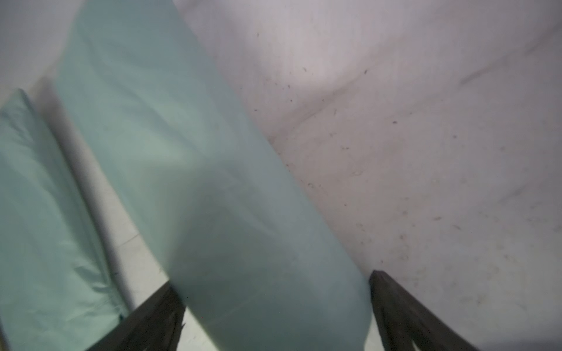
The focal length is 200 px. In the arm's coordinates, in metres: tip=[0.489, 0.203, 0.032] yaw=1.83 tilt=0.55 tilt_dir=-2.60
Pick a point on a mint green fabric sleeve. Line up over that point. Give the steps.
Mint green fabric sleeve: pixel (63, 306)
Where the gripper would land: (282, 273)
Gap right in the picture ≈ -0.140 m
Gap up in the picture ≈ -0.027 m
Picture right, in the arm's axes = (cos(yaw), sin(yaw)) = (cos(1.83), sin(1.83)) = (-0.256, 0.967)
Picture up, in the arm's axes = (-sin(yaw), cos(yaw)) = (-0.967, -0.256)
Move = gap right * picture right + gap up * picture up = -0.140 * (-0.256, 0.967) + (-0.027) * (-0.967, -0.256) = (0.062, -0.128) m
Goal = tip + move = (0.489, 0.203) + (0.062, -0.128) = (0.551, 0.075) m
Distance to move = sqrt(0.062^2 + (-0.128)^2) = 0.142 m
Already lined up (within 0.02 m)? 0.142 >= 0.02, so no
